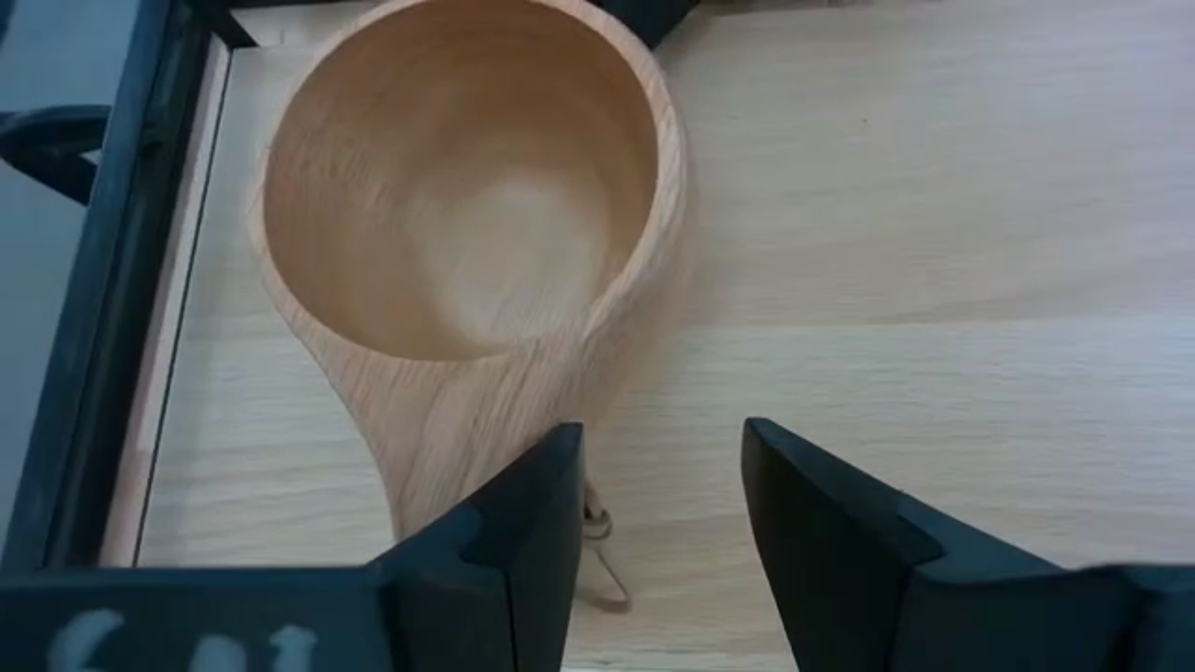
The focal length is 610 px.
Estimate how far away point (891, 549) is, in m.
0.060
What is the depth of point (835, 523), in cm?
7.1
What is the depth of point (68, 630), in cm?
3.6
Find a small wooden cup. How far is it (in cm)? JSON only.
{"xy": [467, 234], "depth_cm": 17.4}
